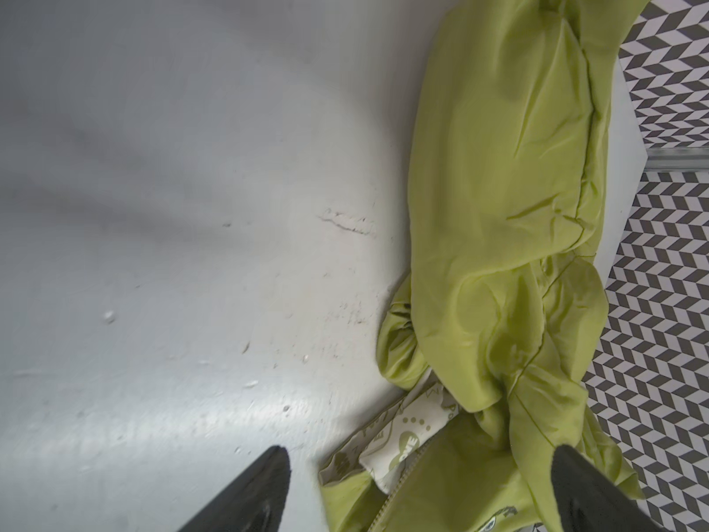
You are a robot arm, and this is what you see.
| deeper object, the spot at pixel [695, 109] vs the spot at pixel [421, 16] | The spot at pixel [695, 109] |
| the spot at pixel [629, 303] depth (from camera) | 55.5 centimetres |
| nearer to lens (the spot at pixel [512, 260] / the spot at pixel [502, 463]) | The spot at pixel [512, 260] |
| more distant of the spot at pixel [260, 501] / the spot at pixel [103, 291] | The spot at pixel [103, 291] |
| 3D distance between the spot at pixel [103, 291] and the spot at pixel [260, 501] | 10.4 centimetres |
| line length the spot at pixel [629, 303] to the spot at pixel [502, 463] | 60.3 centimetres |
